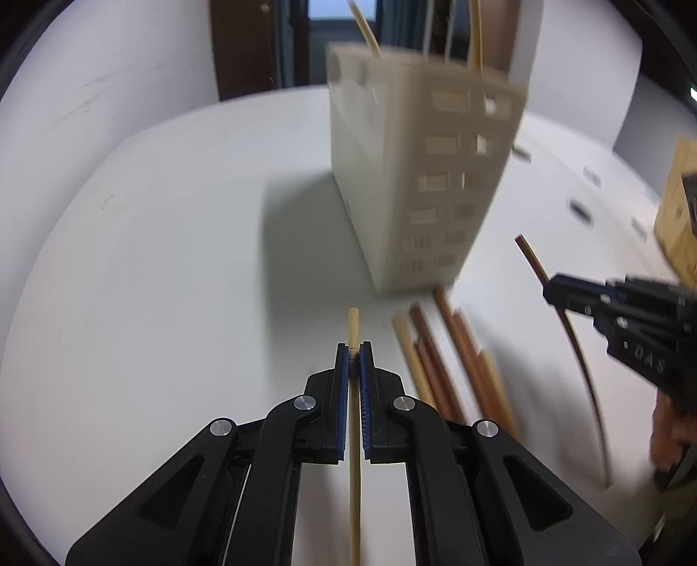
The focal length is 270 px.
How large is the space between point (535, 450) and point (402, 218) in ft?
0.664

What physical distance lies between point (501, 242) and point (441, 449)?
0.263 m

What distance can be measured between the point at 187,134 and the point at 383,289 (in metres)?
0.570

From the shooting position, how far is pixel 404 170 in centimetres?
13.2

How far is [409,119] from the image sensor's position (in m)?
0.108

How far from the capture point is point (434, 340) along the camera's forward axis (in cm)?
19.7

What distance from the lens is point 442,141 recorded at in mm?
115

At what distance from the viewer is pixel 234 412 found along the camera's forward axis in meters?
0.160

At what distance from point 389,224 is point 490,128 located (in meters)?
0.086

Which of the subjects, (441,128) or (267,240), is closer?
(441,128)

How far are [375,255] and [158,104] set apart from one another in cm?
124.4

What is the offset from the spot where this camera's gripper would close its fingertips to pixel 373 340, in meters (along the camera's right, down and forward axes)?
(0.016, 0.004, 0.067)

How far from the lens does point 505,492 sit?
42mm

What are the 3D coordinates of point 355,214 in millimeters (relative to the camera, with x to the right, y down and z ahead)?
(2, -68, 243)

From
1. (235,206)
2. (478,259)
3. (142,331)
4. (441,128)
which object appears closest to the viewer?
(441,128)

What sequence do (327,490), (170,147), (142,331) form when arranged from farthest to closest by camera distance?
(170,147) > (142,331) > (327,490)

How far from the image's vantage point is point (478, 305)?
21.6 cm

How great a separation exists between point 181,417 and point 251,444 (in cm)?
13.7

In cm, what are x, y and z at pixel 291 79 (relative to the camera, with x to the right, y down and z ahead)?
(-65.5, -221.7, 214.9)

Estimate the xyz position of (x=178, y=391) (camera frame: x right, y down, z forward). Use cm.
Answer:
(-13.4, 8.0, 16.3)

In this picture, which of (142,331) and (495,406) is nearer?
(495,406)

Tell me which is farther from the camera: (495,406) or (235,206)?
(235,206)

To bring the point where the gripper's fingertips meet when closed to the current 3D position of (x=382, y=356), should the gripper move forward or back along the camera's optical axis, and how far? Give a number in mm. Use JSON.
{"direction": "forward", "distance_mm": 59}

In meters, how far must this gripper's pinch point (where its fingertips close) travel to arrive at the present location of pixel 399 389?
0.043

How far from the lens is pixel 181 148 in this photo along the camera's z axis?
0.396 meters

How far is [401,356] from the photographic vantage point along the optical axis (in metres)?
0.190

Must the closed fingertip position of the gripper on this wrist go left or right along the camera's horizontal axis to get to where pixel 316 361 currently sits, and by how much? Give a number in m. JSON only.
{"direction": "left", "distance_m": 0.026}
